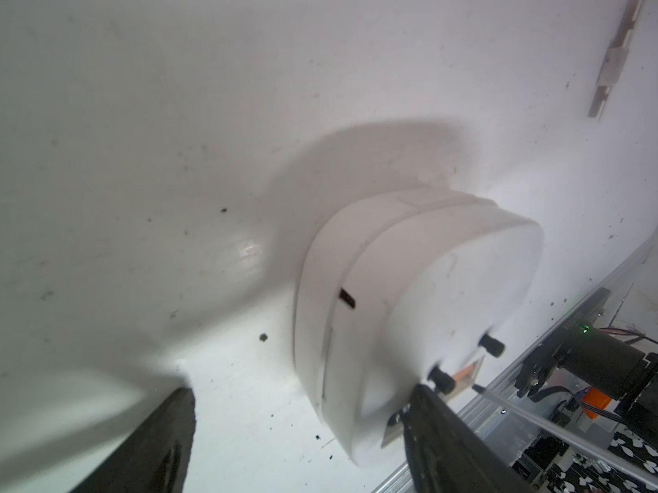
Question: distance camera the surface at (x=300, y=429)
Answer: 138 millimeters

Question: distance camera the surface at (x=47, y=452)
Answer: 68 millimeters

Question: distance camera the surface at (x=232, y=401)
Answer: 101 millimeters

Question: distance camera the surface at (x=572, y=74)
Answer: 140 millimeters

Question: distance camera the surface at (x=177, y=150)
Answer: 57 millimeters

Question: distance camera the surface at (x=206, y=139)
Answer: 59 millimeters

